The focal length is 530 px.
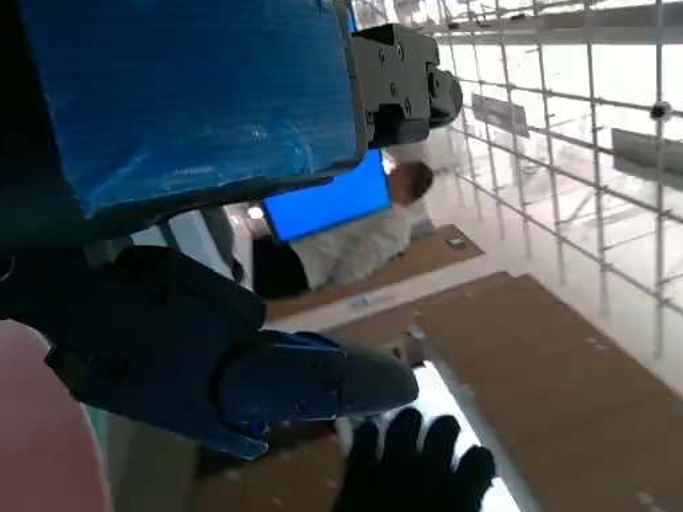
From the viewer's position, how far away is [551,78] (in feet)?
10.74

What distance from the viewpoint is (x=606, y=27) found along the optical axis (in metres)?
2.64

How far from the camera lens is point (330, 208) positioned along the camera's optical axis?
1.32 meters

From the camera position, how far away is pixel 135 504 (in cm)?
188.5

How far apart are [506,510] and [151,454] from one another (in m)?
1.45

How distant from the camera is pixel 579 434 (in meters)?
2.19

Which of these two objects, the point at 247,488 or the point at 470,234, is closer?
the point at 247,488

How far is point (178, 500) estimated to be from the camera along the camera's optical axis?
217.7 centimetres

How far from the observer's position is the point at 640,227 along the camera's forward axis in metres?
2.89

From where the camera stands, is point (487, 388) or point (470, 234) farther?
point (470, 234)

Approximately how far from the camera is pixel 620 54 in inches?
104.27

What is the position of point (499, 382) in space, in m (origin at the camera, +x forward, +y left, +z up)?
(2.556, -0.788, -0.628)

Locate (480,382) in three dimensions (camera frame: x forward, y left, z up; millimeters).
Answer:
(2577, -699, -632)

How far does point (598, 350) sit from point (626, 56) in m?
1.52

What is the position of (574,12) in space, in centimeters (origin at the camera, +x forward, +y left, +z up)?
(283.5, -128.8, 134.7)

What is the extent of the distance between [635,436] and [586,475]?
12.00 inches

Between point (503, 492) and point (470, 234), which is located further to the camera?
point (470, 234)

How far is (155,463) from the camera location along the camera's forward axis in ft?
6.97

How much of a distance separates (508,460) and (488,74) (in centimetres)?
291.9

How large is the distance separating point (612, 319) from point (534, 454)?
1.18 metres

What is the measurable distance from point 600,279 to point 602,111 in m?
0.99
